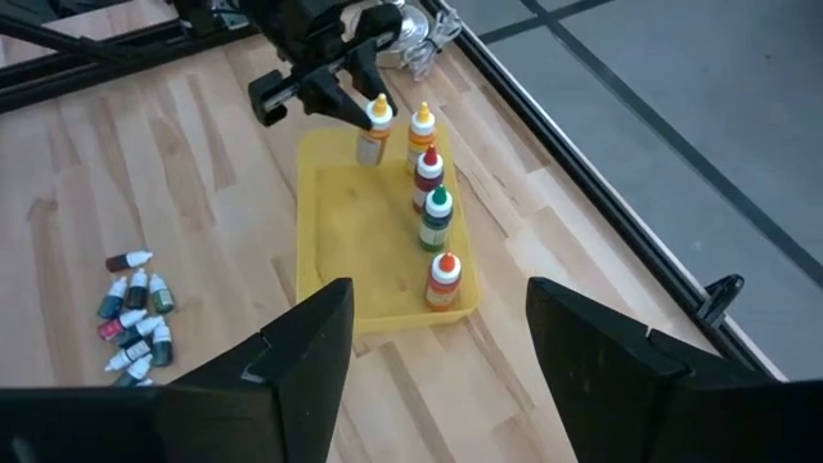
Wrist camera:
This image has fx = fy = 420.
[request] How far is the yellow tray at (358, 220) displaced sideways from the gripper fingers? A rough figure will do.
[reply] 8 cm left
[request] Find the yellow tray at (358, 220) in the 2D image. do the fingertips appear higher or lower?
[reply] lower
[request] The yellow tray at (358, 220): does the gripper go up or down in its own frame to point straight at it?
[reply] down
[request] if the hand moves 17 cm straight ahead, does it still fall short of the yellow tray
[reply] yes
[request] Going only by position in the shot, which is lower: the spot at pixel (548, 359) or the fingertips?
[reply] the spot at pixel (548, 359)
